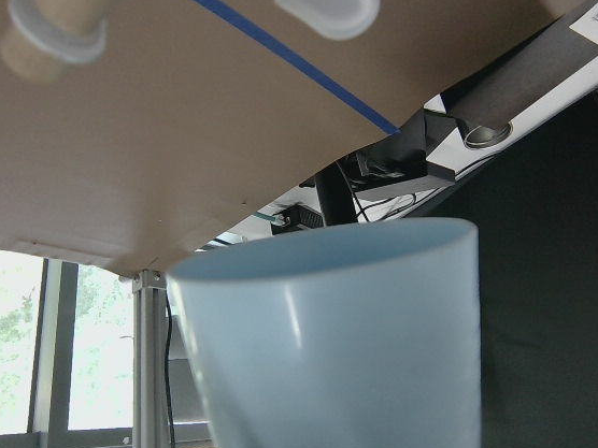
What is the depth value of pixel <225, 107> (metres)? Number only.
0.390
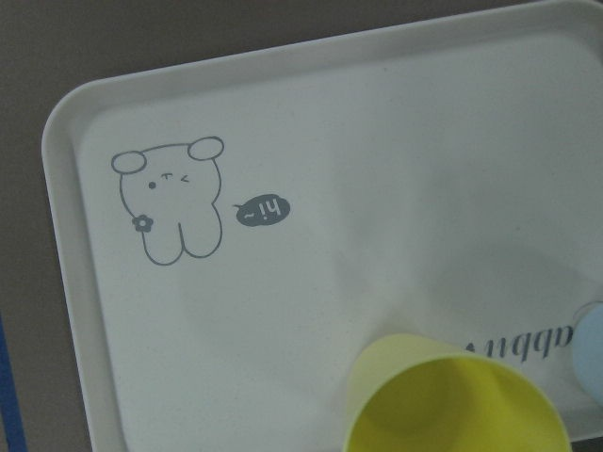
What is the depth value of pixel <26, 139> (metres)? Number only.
0.236
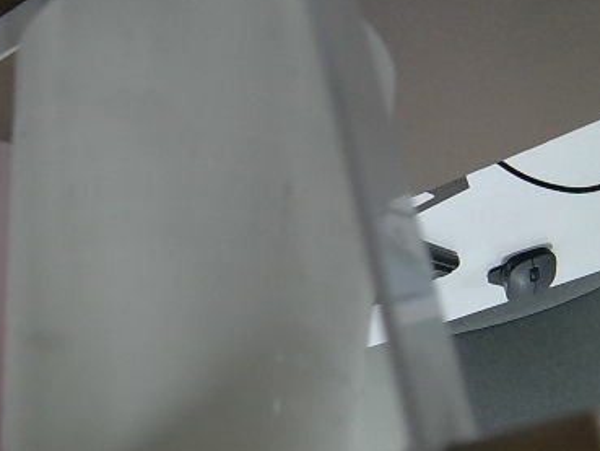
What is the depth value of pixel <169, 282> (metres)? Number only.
0.105
